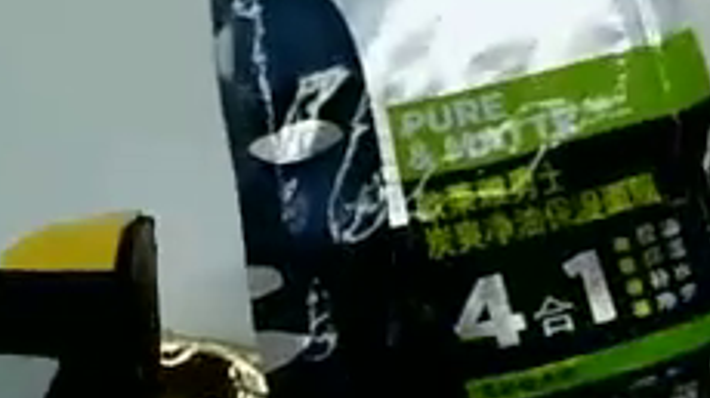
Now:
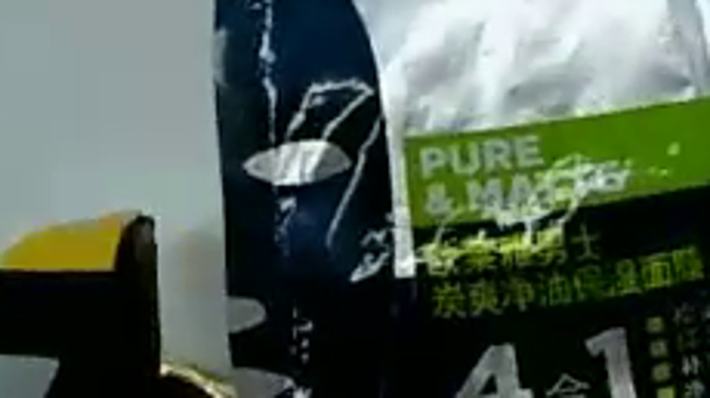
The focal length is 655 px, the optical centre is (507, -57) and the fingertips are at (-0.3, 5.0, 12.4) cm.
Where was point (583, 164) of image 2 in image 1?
[541, 112]
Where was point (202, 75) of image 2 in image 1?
[203, 79]
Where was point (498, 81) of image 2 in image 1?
[462, 52]
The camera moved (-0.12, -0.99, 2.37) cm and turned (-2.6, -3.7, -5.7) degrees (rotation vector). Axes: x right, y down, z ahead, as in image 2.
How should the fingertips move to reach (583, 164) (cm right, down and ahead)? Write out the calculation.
Same point in image 1: (541, 112)
Lens distortion: small
Without the rotation = (541, 112) rotated by (2.6, 3.7, 5.7) degrees = (568, 86)
Shift in y = 86 - 164 = -78 px
Pixels from centre = 86 - (-57) = 143 px
Depth = (focal length * move down - pixels from centre * move ahead) / shift = (655 * (-0.99) - 143 * 2.37) / (-78) = (-648.45 - 338.91) / (-78) = -987.36 / (-78) = 12.7 cm
Right of the camera: about 1.5 cm
Down from the camera: about 4.5 cm
From the fingertips = (right, down, depth) - fingertips = (1.5, 4.5, 12.7) - (-0.3, 5.0, 12.4) = (1.8, -0.5, 0.3) cm
Is that point where the fingertips would close? yes
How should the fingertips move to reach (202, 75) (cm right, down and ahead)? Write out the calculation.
Same point in image 1: (203, 79)
Lens distortion: significant, but it mostly cancels in the depth
Without the rotation = (203, 79) rotated by (2.6, 3.7, 5.7) degrees = (245, 17)
Shift in y = 17 - 75 = -58 px
Pixels from centre = 17 - (-57) = 74 px
Depth = (focal length * move down - pixels from centre * move ahead) / shift = (655 * (-0.99) - 74 * 2.37) / (-58) = (-648.45 - 175.38) / (-58) = -823.83 / (-58) = 14.2 cm
Right of the camera: about -7.3 cm
Down from the camera: about 3.1 cm
From the fingertips = (right, down, depth) - fingertips = (-7.3, 3.1, 14.2) - (-0.3, 5.0, 12.4) = (-7.0, -1.9, 1.8) cm
Is that point where the fingertips would close? no
